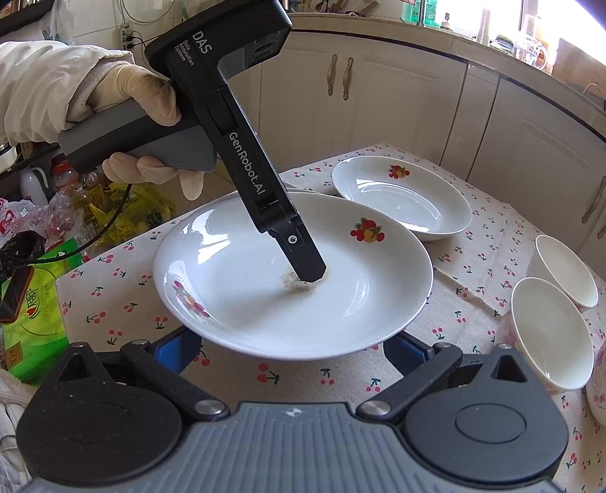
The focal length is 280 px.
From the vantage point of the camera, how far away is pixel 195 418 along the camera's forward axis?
0.05 meters

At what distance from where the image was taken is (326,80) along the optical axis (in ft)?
2.55

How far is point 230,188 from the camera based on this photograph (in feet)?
4.59

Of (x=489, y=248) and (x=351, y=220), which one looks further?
(x=489, y=248)

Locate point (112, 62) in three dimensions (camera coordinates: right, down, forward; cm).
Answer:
(-13.7, -14.9, 13.8)

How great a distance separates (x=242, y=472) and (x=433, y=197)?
1.299 feet

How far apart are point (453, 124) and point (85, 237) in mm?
1195

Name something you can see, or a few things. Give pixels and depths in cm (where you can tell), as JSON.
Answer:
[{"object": "green tissue box", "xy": [34, 303]}, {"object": "lifted plate", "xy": [292, 273], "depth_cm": 17.0}]

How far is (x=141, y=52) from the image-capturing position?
1.10m

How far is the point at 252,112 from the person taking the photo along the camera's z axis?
108.8 centimetres

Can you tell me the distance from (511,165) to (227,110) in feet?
2.35

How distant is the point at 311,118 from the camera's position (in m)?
0.90

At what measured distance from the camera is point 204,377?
170mm

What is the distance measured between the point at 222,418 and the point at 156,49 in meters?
0.17

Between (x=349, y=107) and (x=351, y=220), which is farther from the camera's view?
(x=349, y=107)

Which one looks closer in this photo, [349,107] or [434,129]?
[434,129]

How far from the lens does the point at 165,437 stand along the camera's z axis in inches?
1.72

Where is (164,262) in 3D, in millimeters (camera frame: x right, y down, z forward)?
(-67, 1, 136)
